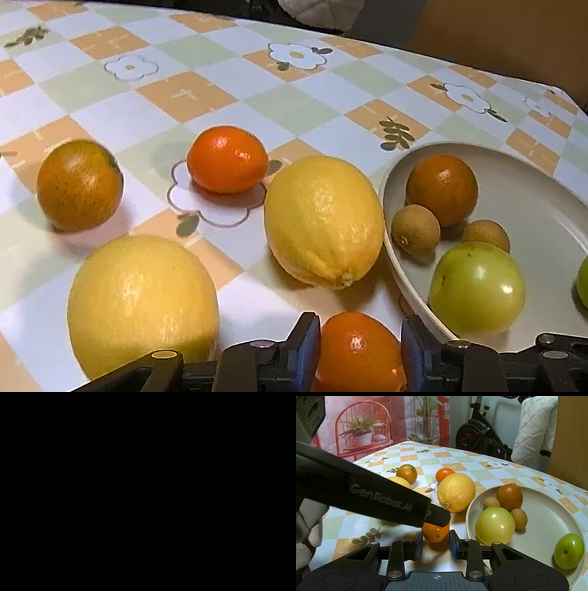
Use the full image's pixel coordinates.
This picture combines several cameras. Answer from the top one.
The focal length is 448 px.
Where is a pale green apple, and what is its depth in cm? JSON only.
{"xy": [478, 291], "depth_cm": 19.7}
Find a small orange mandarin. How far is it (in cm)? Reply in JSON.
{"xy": [362, 359], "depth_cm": 15.2}
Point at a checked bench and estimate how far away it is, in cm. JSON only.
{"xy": [226, 97], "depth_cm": 31.1}
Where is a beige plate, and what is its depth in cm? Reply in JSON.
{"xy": [560, 228], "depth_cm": 31.5}
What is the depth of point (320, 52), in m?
0.419
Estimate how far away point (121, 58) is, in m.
0.306
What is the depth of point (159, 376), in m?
0.085
